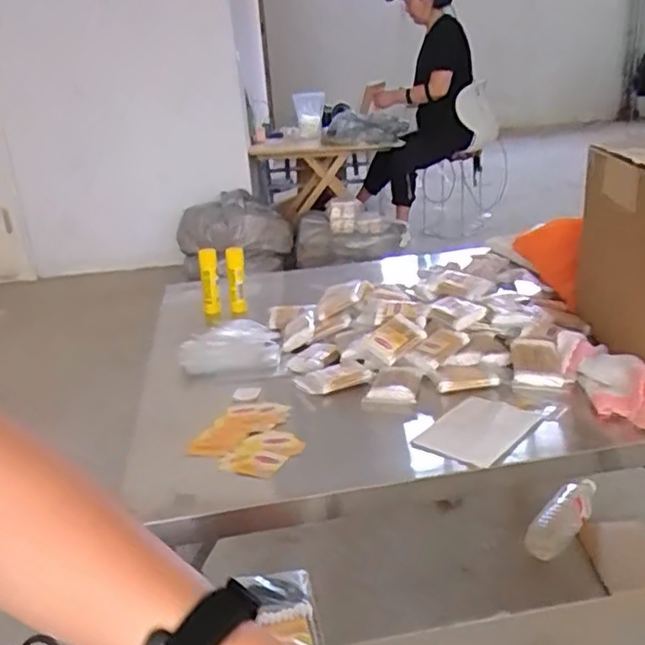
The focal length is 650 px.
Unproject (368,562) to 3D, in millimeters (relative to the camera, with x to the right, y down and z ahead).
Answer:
(80, 417, 1126)

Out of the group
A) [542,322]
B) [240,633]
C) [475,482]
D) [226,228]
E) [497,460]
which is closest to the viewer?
[240,633]

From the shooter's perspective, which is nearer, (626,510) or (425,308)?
(425,308)

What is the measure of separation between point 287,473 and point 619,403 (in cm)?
37.3

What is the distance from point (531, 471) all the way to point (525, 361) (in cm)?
54.6

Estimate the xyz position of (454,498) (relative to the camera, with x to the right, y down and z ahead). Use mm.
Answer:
(269, 358, 1321)

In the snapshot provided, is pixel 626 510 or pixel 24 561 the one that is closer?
pixel 24 561

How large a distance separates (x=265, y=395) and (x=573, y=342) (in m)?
0.395

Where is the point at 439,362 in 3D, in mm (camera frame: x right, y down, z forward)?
(152, 52, 840)

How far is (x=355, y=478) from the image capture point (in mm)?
644

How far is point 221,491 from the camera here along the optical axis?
64.1 centimetres

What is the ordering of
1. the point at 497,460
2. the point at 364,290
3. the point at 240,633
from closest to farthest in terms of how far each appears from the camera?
the point at 240,633
the point at 497,460
the point at 364,290

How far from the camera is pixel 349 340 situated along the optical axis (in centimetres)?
93.0

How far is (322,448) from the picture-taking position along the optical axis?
0.707 m

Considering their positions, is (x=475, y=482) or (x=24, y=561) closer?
(x=24, y=561)

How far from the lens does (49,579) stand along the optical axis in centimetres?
30.4

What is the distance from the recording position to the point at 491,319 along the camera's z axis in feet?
2.904

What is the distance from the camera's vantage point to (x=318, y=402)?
816mm

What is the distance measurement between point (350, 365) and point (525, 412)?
0.775 ft

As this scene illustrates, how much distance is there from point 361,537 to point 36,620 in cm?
90.5

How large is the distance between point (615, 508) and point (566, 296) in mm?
452

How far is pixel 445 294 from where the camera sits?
936 millimetres

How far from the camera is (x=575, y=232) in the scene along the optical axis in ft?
3.543
